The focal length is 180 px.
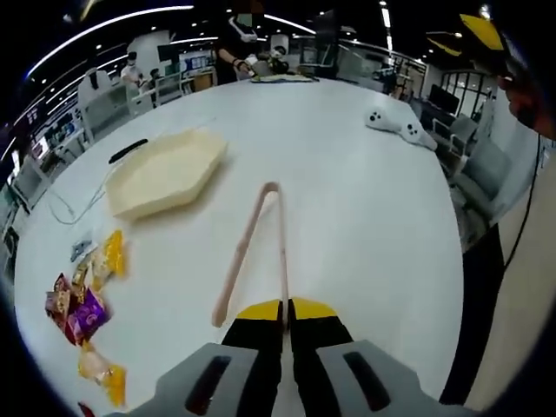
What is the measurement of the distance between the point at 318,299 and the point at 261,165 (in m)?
0.199

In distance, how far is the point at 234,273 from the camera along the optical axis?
15.1 cm

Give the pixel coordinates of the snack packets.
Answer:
[85, 306]

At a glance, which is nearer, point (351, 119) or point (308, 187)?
point (308, 187)

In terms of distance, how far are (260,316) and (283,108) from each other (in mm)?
545

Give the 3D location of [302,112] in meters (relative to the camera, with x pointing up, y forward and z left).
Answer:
(0.282, 0.462, -0.059)

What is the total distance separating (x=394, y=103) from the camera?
0.871m

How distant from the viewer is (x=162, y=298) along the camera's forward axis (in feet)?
0.423

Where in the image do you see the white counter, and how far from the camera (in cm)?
[365,217], 20.3 cm

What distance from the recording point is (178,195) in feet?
0.590

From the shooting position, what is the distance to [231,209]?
0.672 feet

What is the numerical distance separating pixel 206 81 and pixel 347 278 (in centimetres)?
455.5

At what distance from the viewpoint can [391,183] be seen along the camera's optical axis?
9.96 inches

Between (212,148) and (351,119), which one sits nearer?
(212,148)

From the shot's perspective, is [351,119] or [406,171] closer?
[406,171]

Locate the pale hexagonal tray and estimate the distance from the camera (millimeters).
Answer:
[165,174], 247 millimeters

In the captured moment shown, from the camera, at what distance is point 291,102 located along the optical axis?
0.545m

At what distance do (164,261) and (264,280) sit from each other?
0.342 ft

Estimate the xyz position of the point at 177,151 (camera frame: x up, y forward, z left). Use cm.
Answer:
(11.4, 29.2, 19.5)

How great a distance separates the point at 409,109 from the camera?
86.3 centimetres
